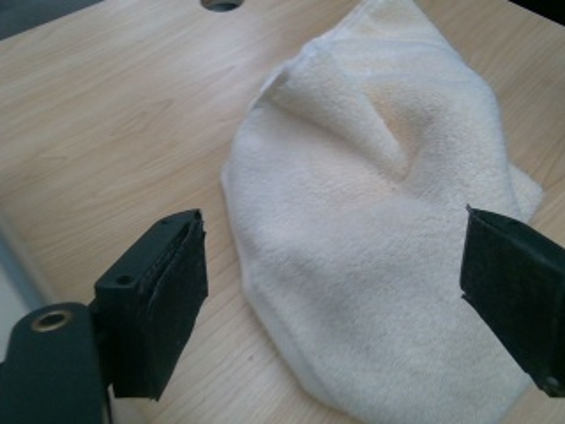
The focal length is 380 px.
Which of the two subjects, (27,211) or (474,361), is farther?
(27,211)

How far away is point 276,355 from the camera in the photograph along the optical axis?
0.224 m

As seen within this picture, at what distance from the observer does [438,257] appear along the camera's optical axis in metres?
0.208

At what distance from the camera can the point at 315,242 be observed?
22.1cm

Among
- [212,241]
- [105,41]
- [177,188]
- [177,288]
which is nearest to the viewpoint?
[177,288]

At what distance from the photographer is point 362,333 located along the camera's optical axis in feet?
0.660

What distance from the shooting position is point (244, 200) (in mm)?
251

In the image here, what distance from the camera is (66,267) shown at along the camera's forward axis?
25.7 cm

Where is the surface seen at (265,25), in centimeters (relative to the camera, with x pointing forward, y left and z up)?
(40.4, 1.7, 19.6)

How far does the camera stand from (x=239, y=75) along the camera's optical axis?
14.19 inches

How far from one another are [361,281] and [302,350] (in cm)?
4.9

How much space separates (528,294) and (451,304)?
5.40 inches

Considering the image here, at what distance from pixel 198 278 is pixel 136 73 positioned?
32.4 centimetres

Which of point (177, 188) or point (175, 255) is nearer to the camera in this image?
point (175, 255)

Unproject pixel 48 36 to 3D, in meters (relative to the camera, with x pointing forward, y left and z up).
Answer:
(0.394, 0.237, 0.179)

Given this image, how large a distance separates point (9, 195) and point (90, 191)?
0.193ft

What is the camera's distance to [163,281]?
0.244 ft
